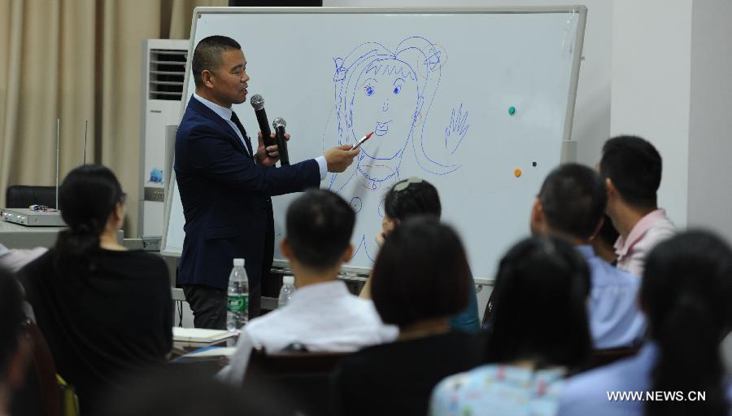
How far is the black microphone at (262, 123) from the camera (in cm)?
751.6
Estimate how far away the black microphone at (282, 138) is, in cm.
751.0
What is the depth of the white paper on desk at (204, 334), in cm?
565.2
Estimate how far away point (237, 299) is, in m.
6.633
